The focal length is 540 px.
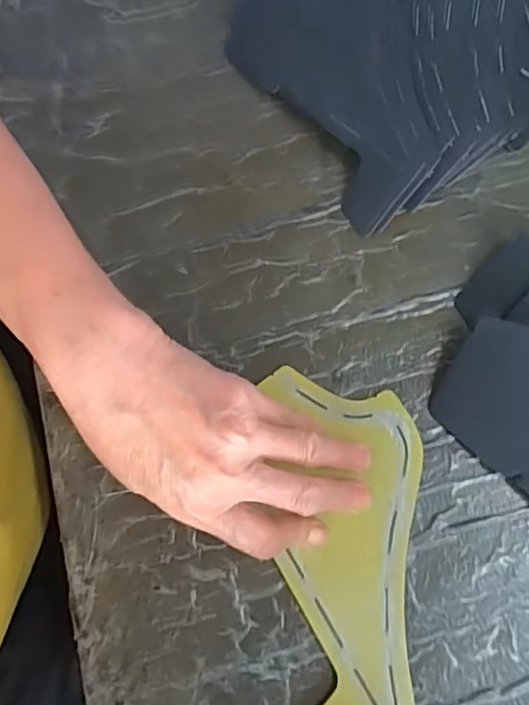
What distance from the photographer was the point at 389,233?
1.110ft

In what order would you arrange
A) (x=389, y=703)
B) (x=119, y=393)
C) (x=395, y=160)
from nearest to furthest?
(x=119, y=393) → (x=389, y=703) → (x=395, y=160)

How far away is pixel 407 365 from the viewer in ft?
1.043

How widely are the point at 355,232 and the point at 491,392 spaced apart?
0.128m

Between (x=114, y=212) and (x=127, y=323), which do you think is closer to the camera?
(x=127, y=323)

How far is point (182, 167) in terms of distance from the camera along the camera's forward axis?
14.09 inches

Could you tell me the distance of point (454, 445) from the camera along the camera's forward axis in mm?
306

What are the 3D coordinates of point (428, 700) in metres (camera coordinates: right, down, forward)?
(0.081, 0.166, 0.276)

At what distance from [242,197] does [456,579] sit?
258 mm

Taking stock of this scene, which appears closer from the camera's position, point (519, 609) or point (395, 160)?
point (519, 609)

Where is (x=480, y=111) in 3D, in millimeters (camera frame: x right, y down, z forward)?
(143, -162, 335)

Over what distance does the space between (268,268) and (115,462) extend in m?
0.152

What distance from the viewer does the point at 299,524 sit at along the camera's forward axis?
0.280 meters

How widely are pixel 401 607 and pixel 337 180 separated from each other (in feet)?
0.834

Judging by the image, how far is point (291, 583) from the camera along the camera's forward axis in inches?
11.41

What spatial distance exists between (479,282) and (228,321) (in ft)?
0.514

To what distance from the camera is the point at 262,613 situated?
0.290 metres

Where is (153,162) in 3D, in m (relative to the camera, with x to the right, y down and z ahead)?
(-0.074, -0.133, 0.360)

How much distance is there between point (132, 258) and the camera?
0.342 meters

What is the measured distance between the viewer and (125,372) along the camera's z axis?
0.244 m

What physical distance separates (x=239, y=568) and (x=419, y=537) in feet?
0.320

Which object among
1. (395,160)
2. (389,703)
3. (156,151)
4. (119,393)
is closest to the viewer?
(119,393)
